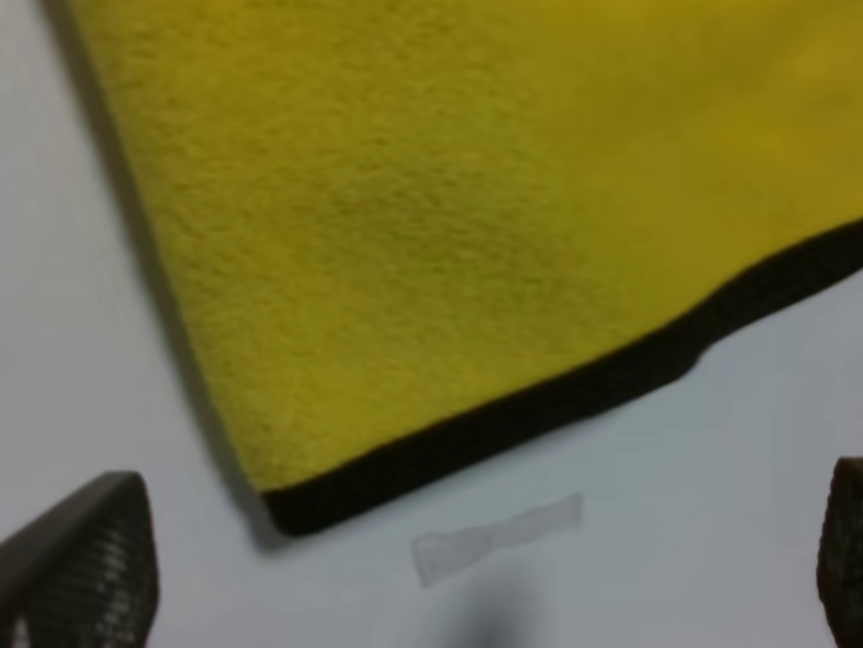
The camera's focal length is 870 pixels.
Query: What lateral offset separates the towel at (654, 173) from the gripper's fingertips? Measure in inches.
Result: Right: 1.4 in
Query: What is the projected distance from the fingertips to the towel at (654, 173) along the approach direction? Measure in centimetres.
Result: Around 5.5 cm
